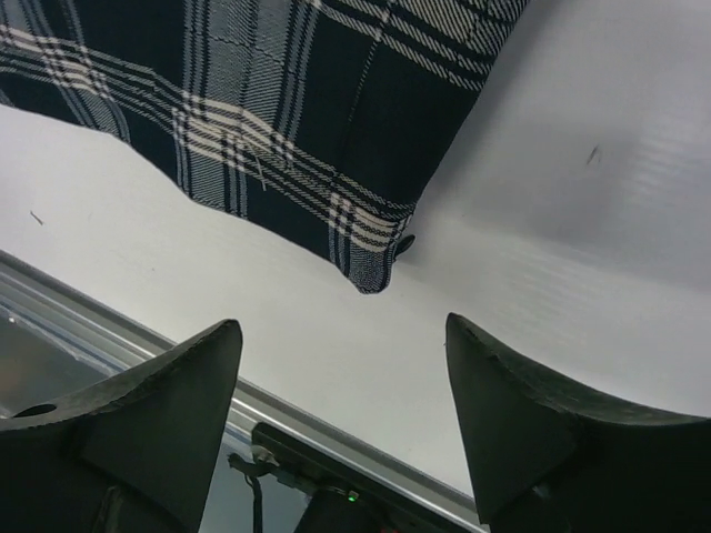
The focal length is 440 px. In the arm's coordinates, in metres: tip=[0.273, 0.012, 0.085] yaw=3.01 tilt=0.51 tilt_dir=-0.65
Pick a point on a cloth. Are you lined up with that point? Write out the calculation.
Cloth: pixel (302, 117)
Going straight down, the gripper lands at: (392, 258)
Offset right in the image ≈ -0.034 m
Offset up in the image ≈ 0.056 m
Image right, in the arm's axes = (cos(yaw), sin(yaw)) = (cos(3.01), sin(3.01)) = (-0.991, 0.131)
Image up, in the arm's axes = (-sin(yaw), cos(yaw)) = (-0.131, -0.991)
Move = offset right × image right + offset up × image up = -0.034 × (-0.991, 0.131) + 0.056 × (-0.131, -0.991) = (0.026, -0.060) m
New position = tip + move = (0.273, 0.012) + (0.026, -0.060) = (0.299, -0.048) m
Distance to move = √(0.026² + (-0.060)²) = 0.065 m
Lined up (within 0.02 m)? 0.065 ≥ 0.02, so no
